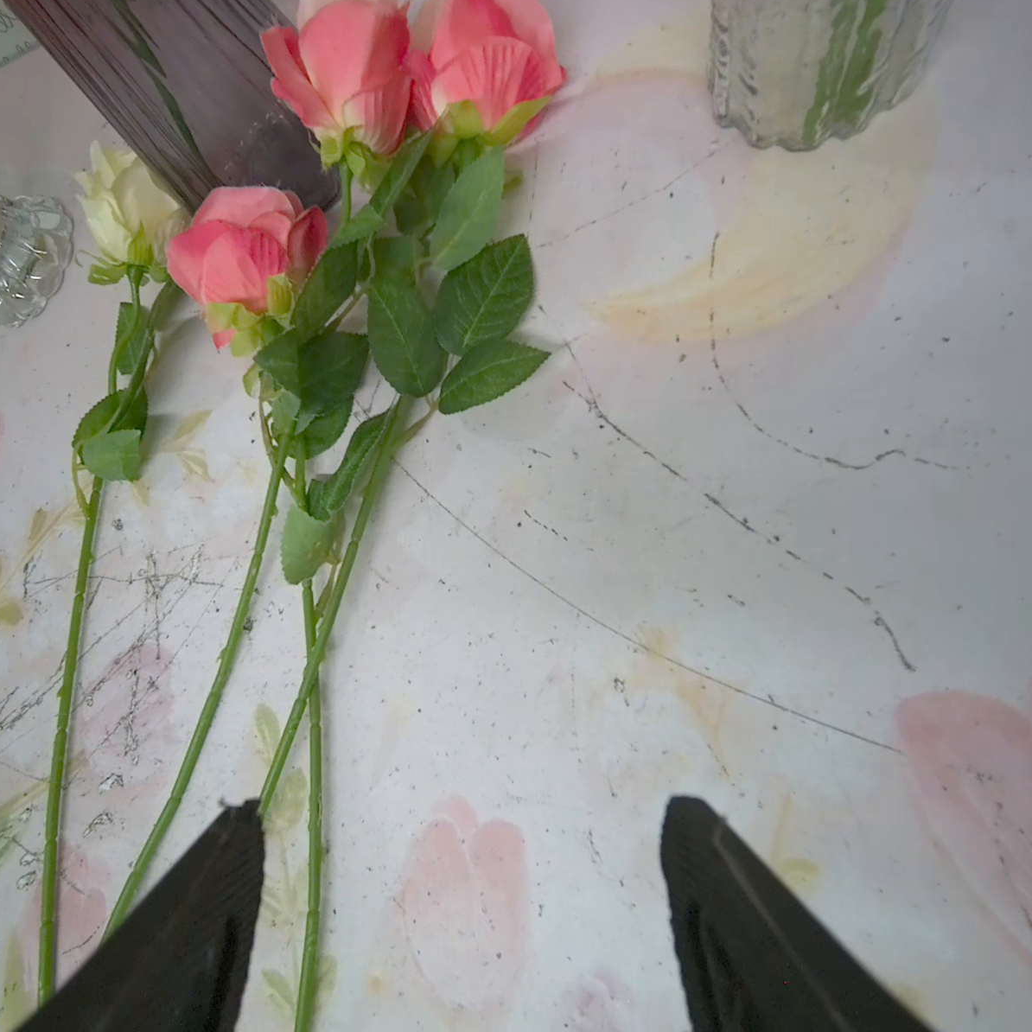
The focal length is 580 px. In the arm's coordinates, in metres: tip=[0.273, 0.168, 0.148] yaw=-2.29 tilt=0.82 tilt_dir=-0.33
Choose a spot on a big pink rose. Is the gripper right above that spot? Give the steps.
Big pink rose: pixel (491, 65)
Going straight down, the gripper lands at: (595, 750)
Offset right in the image ≈ -0.022 m
Offset up in the image ≈ 0.259 m
Image right, in the arm's axes = (cos(yaw), sin(yaw)) = (cos(-2.29), sin(-2.29)) = (-0.659, -0.752)
Image up, in the arm's axes = (-sin(yaw), cos(yaw)) = (0.752, -0.659)
Move = offset right × image right + offset up × image up = -0.022 × (-0.659, -0.752) + 0.259 × (0.752, -0.659) = (0.209, -0.154) m
New position = tip + move = (0.273, 0.168) + (0.209, -0.154) = (0.482, 0.014) m
Distance to move = √(0.209² + (-0.154)²) = 0.260 m
Lined up (within 0.02 m)? 0.260 ≥ 0.02, so no
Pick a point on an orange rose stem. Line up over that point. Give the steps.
Orange rose stem: pixel (277, 461)
Going straight down, the gripper lands at: (595, 750)
Offset right in the image ≈ -0.138 m
Offset up in the image ≈ 0.115 m
Image right, in the arm's axes = (cos(yaw), sin(yaw)) = (cos(-2.29), sin(-2.29)) = (-0.659, -0.752)
Image up, in the arm's axes = (-sin(yaw), cos(yaw)) = (0.752, -0.659)
Move = offset right × image right + offset up × image up = -0.138 × (-0.659, -0.752) + 0.115 × (0.752, -0.659) = (0.177, 0.028) m
New position = tip + move = (0.273, 0.168) + (0.177, 0.028) = (0.450, 0.196) m
Distance to move = √(0.177² + 0.028²) = 0.179 m
Already lined up (within 0.02 m)? 0.179 ≥ 0.02, so no
